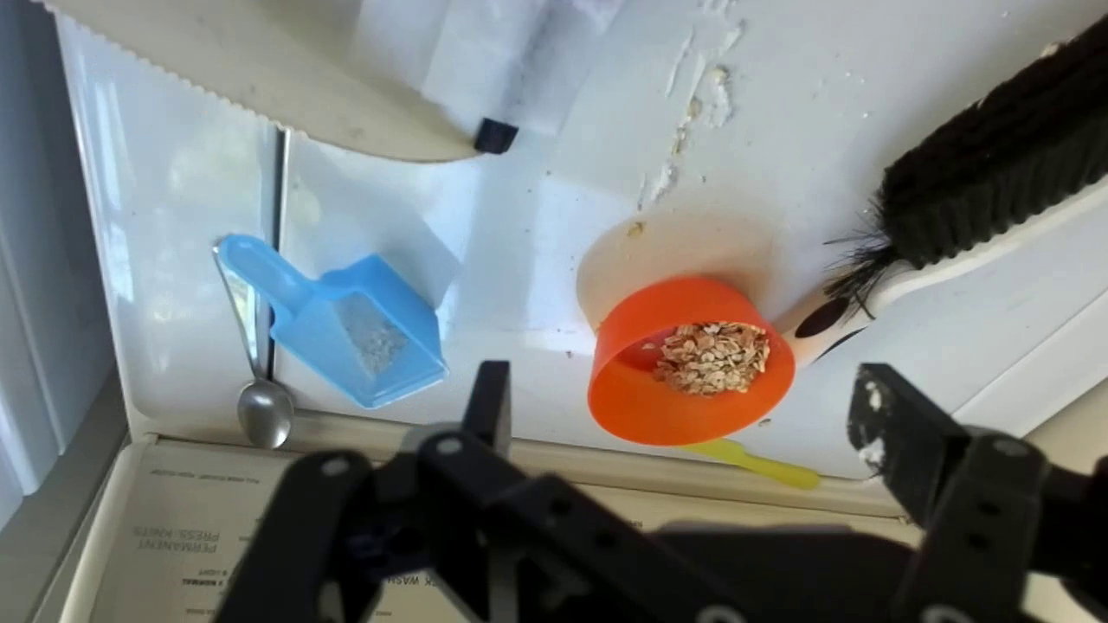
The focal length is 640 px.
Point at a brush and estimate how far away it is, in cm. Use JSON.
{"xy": [1009, 163], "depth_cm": 28.9}
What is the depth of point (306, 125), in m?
0.272
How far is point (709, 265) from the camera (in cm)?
36.8
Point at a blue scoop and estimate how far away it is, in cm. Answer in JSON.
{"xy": [356, 323], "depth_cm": 36.3}
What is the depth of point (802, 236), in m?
0.357
